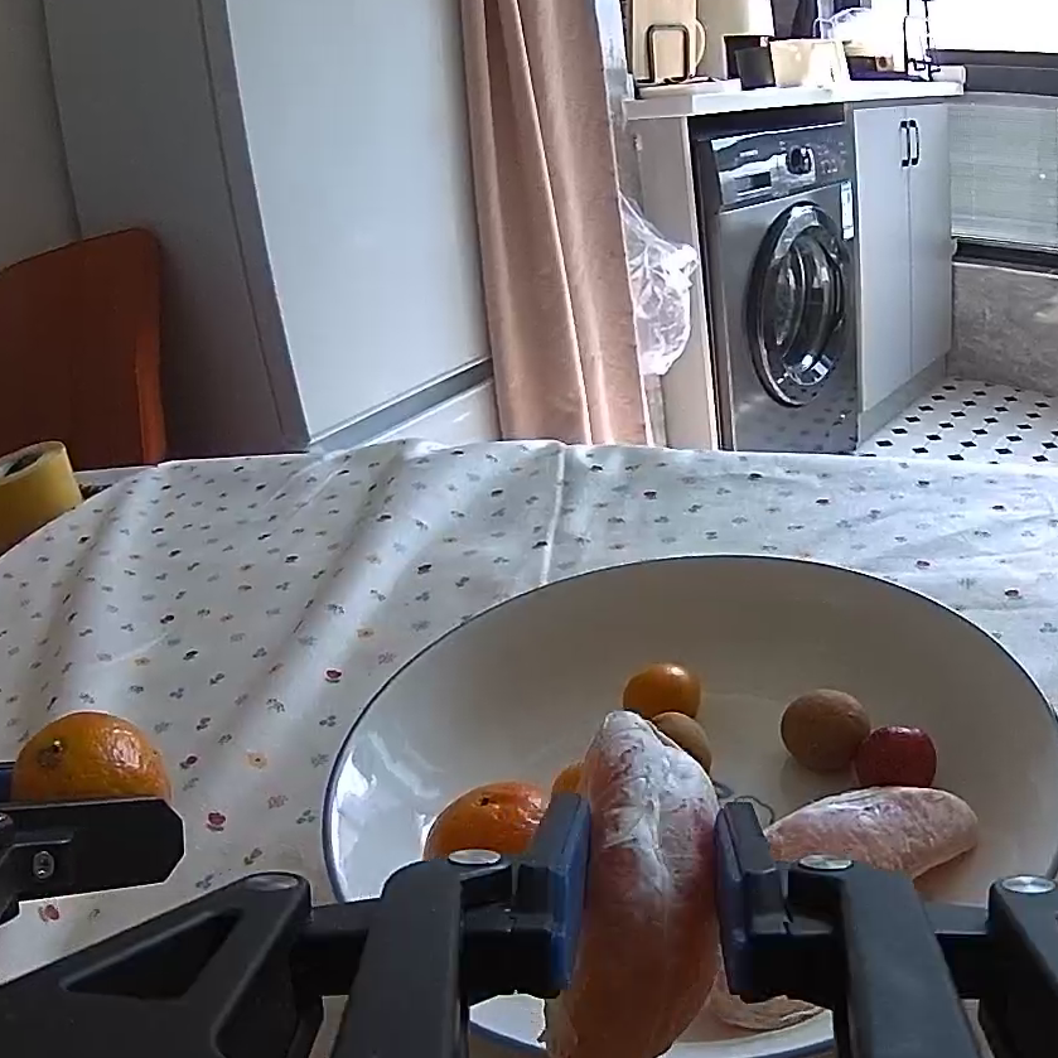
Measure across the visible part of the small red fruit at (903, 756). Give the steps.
Real span: about 2.4 cm
Endpoints: (855, 756), (936, 756)
Span in pixels = 936 - 855 = 81 px
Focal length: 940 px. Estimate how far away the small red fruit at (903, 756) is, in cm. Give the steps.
Depth = focal length * real span / span in pixels = 940 * 2.4 / 81 = 27.9 cm
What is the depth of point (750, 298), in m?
1.757
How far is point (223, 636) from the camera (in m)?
0.404
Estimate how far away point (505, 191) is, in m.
1.194
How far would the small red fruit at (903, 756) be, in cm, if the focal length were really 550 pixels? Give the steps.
Depth = focal length * real span / span in pixels = 550 * 2.4 / 81 = 16.3 cm
